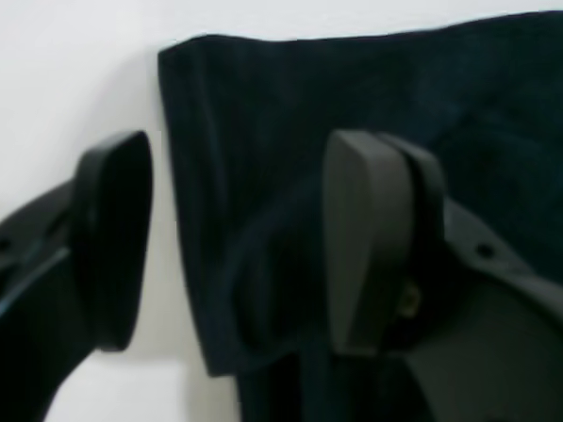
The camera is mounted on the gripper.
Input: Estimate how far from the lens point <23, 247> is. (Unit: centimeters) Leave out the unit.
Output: 8.0
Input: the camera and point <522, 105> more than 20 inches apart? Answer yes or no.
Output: No
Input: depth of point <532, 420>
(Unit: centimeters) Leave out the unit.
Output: 7.2
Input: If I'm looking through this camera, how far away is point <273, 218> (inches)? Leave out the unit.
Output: 7.3
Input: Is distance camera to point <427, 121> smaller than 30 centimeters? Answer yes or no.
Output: Yes
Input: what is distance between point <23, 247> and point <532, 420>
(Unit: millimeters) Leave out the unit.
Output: 79
